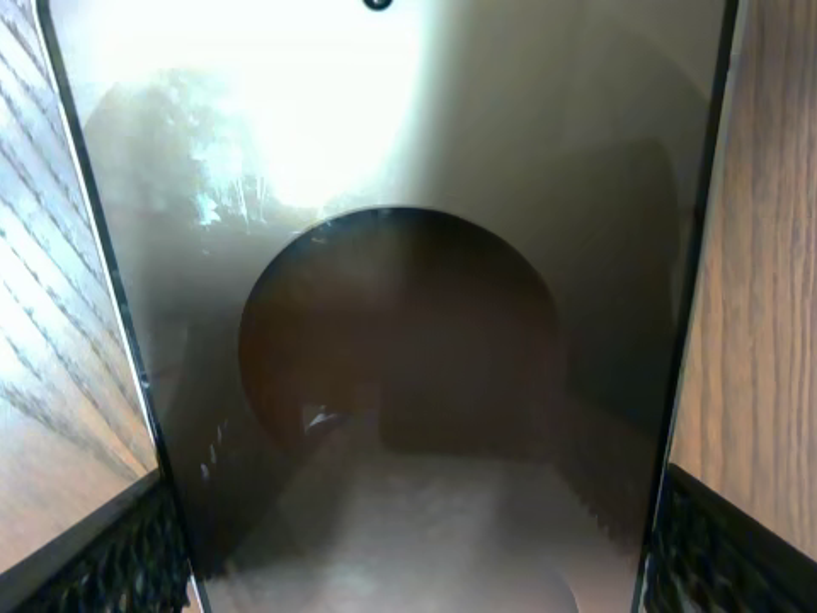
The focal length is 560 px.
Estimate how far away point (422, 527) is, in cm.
8.7
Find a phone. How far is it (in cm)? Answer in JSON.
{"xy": [395, 177], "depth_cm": 6.6}
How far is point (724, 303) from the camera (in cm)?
22.8
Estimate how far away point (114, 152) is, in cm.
6.7
